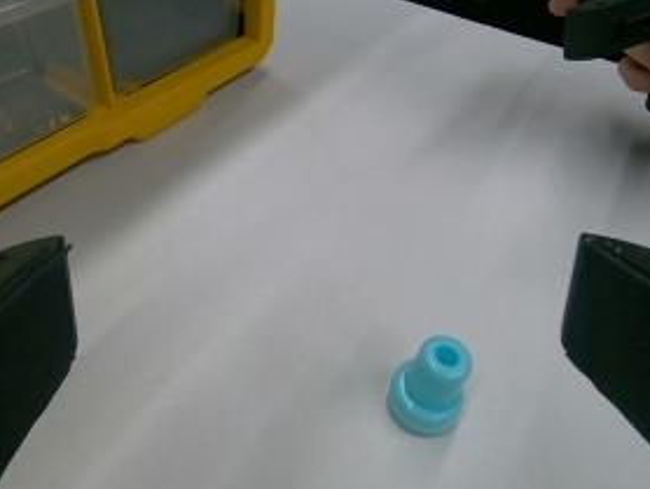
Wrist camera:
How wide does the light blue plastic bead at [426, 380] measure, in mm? Approximately 24 millimeters.
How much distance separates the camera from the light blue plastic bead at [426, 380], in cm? I'd say 17.0 centimeters.
